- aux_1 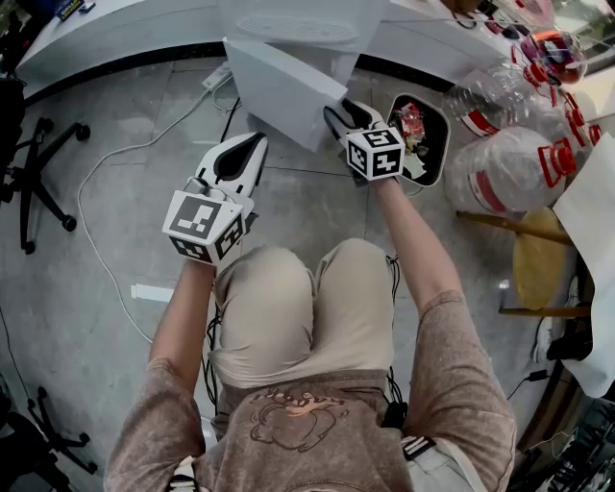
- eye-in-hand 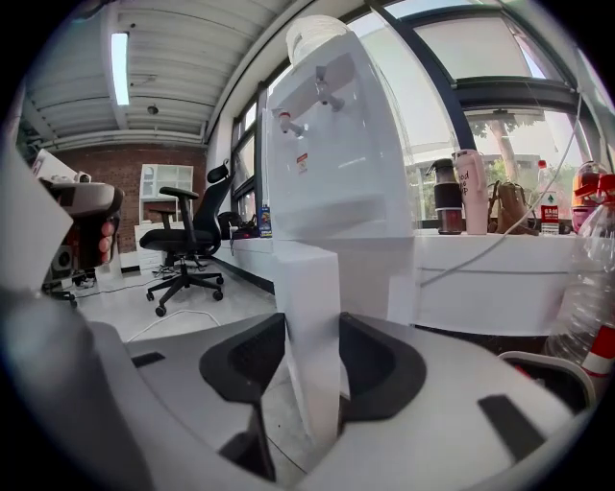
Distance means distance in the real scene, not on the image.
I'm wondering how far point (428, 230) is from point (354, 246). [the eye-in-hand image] 53.3 centimeters
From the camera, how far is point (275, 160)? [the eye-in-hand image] 32.4 centimeters
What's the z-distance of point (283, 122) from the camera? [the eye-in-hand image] 25.3 centimeters
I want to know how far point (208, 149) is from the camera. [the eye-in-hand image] 230.9 centimeters
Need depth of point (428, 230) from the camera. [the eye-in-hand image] 52.1 centimeters
